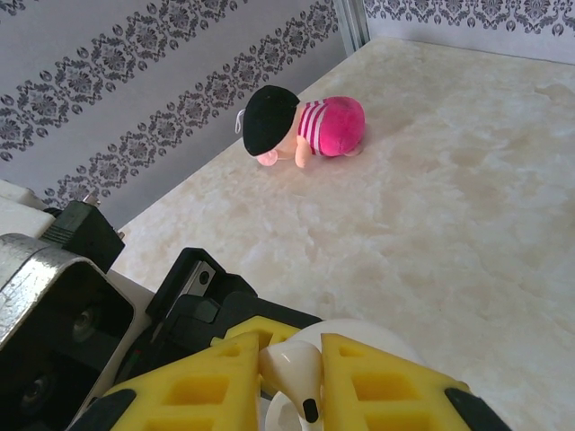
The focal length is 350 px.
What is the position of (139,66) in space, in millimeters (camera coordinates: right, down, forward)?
(-231, -238, 548)

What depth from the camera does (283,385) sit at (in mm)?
81

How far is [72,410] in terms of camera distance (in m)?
0.098

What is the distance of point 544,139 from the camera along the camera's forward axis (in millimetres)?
396

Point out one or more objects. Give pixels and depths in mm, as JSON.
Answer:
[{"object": "white earbud", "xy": [296, 375], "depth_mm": 80}]

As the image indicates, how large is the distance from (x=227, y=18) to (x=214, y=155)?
24.0 cm

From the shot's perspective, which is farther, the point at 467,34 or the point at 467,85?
the point at 467,34

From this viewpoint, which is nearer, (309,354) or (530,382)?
(309,354)

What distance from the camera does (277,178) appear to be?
0.529m

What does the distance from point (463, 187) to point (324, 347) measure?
1.225 ft

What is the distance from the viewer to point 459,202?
15.15 inches

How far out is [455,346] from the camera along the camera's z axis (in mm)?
296

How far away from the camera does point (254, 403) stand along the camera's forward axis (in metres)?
0.070

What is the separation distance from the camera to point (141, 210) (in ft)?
2.157

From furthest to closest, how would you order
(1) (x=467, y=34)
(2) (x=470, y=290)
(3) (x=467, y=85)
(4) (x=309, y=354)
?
(1) (x=467, y=34)
(3) (x=467, y=85)
(2) (x=470, y=290)
(4) (x=309, y=354)

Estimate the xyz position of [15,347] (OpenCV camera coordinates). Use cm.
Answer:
(-5.7, 2.7, 7.3)

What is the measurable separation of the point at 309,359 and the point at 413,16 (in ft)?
2.229

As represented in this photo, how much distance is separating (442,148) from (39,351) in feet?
1.507
